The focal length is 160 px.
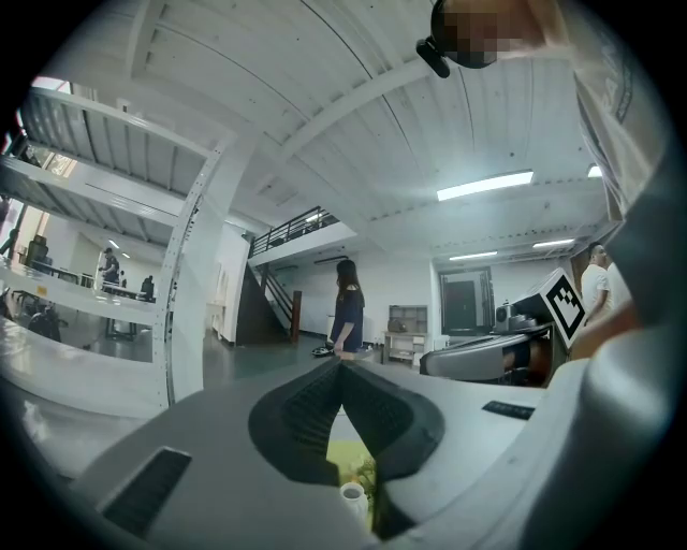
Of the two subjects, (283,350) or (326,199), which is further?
(283,350)

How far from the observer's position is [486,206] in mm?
2182

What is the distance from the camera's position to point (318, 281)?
5.22 meters

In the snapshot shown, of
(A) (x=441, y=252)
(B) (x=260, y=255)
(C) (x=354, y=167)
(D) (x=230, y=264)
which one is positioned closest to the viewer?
(C) (x=354, y=167)

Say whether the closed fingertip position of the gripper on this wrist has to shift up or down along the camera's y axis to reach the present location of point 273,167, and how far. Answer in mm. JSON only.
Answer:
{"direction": "up", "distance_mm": 1316}

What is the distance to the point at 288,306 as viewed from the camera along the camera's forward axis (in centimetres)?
418.9

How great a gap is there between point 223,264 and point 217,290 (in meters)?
0.70

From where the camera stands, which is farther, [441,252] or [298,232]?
[298,232]

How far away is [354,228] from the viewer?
2961 mm

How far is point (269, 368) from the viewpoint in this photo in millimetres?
1878

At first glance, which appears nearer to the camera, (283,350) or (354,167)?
(354,167)

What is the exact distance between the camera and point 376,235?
3.44m

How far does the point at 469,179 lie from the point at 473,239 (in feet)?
7.35

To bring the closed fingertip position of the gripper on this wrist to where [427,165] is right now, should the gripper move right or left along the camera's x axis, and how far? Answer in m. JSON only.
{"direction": "right", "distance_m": 1.060}

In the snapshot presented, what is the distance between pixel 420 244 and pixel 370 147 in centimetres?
277.2

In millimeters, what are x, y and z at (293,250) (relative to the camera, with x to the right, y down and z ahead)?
(-1418, -665, 4443)

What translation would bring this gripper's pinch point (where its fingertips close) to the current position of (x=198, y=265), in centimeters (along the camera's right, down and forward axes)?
(-102.2, -11.2, 79.2)

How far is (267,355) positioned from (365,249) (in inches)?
137.25

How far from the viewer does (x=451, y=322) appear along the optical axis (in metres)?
5.16

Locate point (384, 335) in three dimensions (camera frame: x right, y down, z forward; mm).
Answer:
(922, 1379, 3433)

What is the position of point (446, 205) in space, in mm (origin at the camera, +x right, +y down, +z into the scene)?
(1754, -1177, 2381)

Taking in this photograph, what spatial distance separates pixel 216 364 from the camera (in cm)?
163.4

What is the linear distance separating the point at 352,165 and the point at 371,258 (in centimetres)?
277.6

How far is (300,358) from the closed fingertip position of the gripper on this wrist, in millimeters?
2862

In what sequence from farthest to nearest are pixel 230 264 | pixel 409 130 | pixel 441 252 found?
pixel 441 252 → pixel 230 264 → pixel 409 130

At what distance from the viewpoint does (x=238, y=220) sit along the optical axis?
728.8 cm

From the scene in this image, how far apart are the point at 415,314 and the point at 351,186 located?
2907 millimetres
